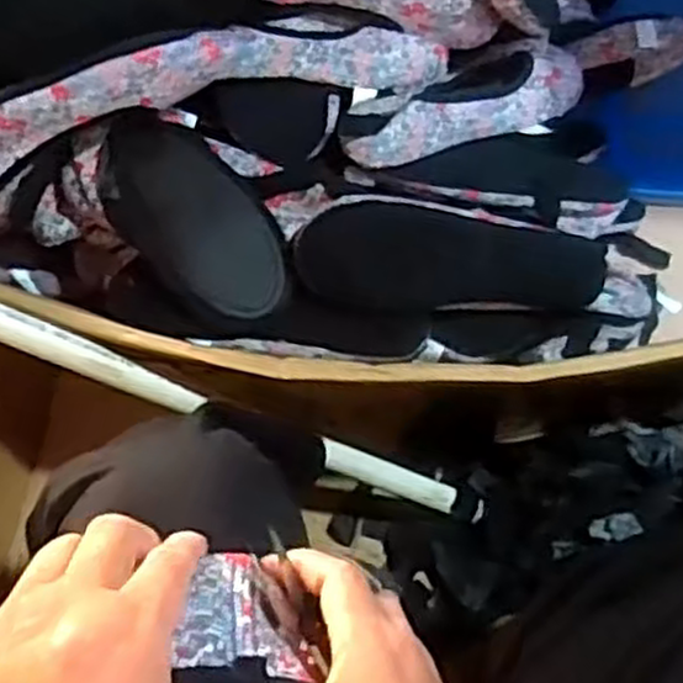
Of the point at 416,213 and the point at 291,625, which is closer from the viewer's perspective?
the point at 291,625

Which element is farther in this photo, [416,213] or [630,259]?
[630,259]

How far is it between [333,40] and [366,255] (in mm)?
208

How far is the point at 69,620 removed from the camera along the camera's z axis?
1.149ft

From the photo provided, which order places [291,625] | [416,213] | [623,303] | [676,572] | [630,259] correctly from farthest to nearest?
[630,259]
[623,303]
[416,213]
[676,572]
[291,625]

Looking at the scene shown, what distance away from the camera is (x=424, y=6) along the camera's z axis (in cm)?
77.5

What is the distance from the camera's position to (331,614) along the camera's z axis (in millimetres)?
402

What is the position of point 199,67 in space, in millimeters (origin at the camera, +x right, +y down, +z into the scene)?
(-113, -219, 712)

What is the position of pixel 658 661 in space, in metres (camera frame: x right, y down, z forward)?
(0.169, 0.168, 0.499)

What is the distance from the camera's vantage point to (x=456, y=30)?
79.4 cm

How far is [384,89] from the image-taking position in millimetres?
802

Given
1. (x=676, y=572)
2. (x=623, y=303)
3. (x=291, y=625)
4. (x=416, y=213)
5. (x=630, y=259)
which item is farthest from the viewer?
(x=630, y=259)

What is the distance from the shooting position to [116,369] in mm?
696

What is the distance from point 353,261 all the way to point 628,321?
260 mm

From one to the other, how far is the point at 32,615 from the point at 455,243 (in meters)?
0.481

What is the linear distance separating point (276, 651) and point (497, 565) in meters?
0.494

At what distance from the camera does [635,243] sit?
3.245ft

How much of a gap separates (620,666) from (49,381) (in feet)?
2.154

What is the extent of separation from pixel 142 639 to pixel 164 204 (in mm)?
465

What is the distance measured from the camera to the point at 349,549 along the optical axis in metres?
0.902

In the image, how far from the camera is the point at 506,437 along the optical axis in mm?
878

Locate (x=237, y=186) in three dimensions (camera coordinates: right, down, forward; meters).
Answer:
(-0.086, -0.129, 0.753)

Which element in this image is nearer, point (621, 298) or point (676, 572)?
point (676, 572)
